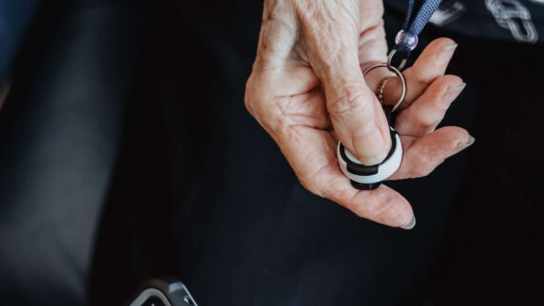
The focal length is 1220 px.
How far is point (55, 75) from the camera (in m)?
0.744
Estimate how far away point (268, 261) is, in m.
0.658
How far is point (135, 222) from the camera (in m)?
0.700
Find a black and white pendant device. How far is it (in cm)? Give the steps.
Position in the image: (394, 152)
Endpoints: (362, 189), (398, 69)
Apparent size = √((398 − 362)² + (189 − 69)²) = 125 px
True size ≈ 5.9 cm
Depth = focal length × true size ÷ apparent size = 1220 × 5.9 ÷ 125 = 57.6 cm
